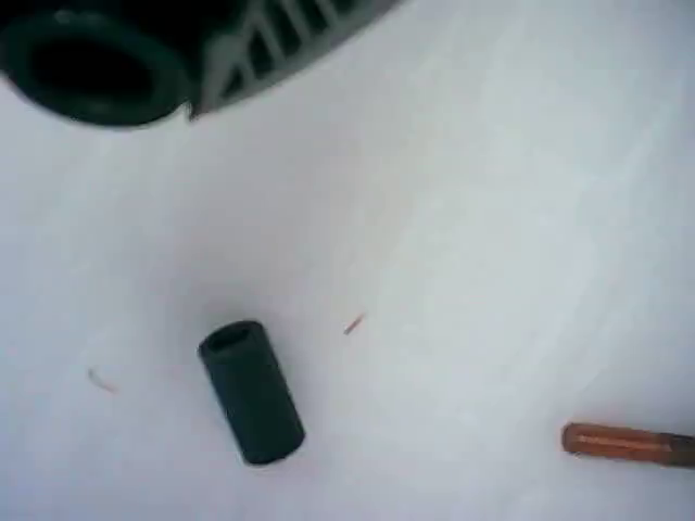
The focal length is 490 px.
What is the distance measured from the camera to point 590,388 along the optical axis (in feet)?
0.852

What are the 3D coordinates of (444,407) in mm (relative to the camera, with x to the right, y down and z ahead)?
(55, 83, 264)

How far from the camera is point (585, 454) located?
0.809ft

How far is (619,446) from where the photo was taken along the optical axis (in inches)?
9.54

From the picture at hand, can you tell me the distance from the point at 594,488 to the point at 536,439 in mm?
34

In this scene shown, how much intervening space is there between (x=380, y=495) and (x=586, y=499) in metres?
0.102

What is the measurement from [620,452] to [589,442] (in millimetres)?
15

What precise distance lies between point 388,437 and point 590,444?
100 millimetres

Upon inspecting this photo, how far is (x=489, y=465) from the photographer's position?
0.833ft

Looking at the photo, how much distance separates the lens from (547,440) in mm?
254

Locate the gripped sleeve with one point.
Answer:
[99,65]

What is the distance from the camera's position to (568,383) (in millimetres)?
261

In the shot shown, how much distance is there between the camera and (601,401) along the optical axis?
0.257 meters

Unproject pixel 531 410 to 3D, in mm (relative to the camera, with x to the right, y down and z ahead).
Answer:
(100, 83, 259)

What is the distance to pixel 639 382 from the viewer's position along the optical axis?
258 mm
